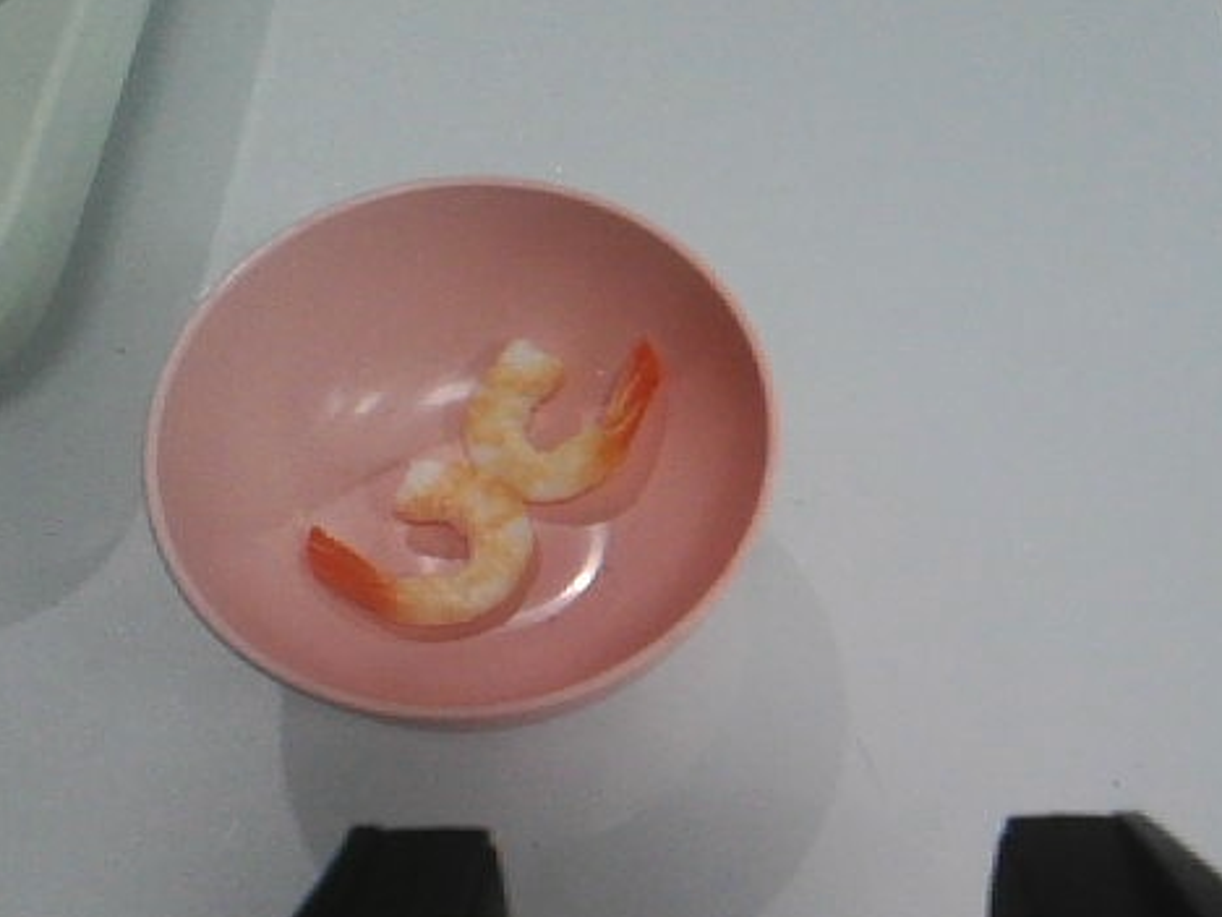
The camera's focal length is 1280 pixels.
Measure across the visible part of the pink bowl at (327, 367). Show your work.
Actual size ≈ 13.1 cm
Opposite edges: (147, 450), (774, 450)
Apparent size = 774 - 147 = 627 px
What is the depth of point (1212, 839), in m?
0.311
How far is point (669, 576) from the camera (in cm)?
30.4
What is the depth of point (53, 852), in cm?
29.5
